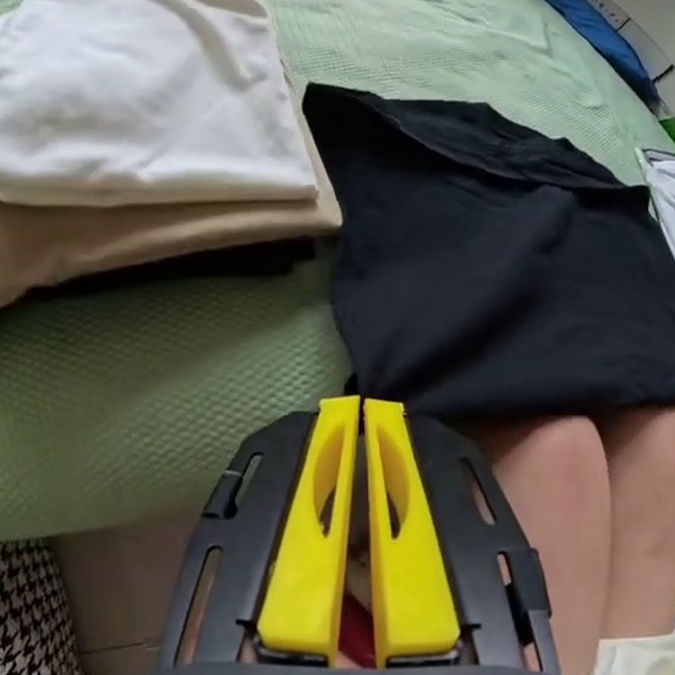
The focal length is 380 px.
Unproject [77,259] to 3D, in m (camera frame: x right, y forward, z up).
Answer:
(-0.166, 0.212, 0.058)

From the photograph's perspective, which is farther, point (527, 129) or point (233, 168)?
point (527, 129)

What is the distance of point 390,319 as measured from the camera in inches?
13.51

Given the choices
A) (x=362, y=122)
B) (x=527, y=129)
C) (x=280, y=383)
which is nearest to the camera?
(x=280, y=383)

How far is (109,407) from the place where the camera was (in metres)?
0.27

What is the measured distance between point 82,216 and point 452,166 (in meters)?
0.41

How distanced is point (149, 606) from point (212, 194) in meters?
0.82

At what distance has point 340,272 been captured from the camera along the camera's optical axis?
370 millimetres

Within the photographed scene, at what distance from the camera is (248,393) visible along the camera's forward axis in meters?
0.31

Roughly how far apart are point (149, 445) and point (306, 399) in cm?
14.1

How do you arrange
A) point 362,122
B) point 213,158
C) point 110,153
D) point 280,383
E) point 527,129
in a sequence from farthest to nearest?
point 527,129
point 362,122
point 280,383
point 213,158
point 110,153

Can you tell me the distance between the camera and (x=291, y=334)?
341 millimetres

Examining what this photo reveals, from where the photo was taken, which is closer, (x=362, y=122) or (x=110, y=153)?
(x=110, y=153)

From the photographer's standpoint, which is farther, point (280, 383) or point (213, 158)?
point (280, 383)

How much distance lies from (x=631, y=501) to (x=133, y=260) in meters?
0.63

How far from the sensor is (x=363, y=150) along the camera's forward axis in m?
0.42

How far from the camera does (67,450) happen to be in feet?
0.83

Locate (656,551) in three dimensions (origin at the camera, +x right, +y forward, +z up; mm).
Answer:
(456, 347, -275)

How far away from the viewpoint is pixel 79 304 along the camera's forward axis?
28.0 centimetres

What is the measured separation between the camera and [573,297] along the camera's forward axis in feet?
1.41

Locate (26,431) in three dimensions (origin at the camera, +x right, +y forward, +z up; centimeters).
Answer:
(-26.0, 24.3, -6.1)

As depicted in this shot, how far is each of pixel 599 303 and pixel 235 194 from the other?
468 mm

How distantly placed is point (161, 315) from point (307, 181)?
0.536 ft
